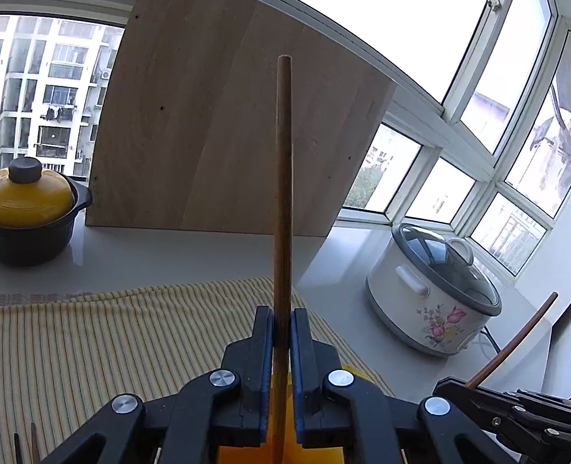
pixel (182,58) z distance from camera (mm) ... 381
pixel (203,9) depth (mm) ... 352
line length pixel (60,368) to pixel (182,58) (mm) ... 419
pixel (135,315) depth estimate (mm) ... 337
